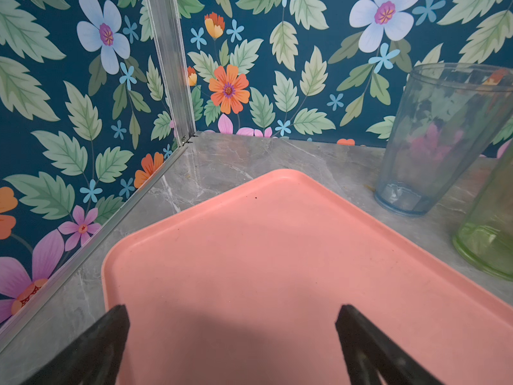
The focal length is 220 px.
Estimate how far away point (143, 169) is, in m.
0.424
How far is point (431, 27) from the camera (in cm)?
31.0
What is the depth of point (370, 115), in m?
0.391
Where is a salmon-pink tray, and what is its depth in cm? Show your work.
Location: (235, 279)
Edge pixels: (101, 277), (464, 277)
Apparent span = 464 − 101 = 363 px
Actual span ≈ 34.0 cm
Distance from the camera = focal length × actual span / apparent span = 220 × 34.0 / 363 = 20.6 cm
